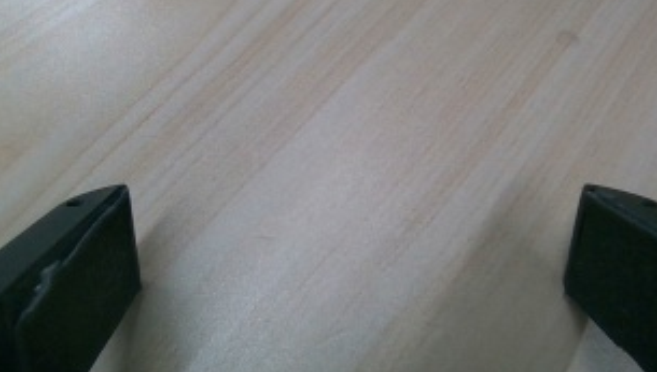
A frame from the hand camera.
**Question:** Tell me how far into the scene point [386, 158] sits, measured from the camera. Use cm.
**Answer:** 11.4 cm

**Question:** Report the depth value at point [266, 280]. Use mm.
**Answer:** 99 mm

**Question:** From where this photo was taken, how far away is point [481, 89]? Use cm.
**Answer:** 12.5 cm

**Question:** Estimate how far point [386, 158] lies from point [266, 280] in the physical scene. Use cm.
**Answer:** 4.1 cm

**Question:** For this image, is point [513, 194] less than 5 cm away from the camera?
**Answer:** no

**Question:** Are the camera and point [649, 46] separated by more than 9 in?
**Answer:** no

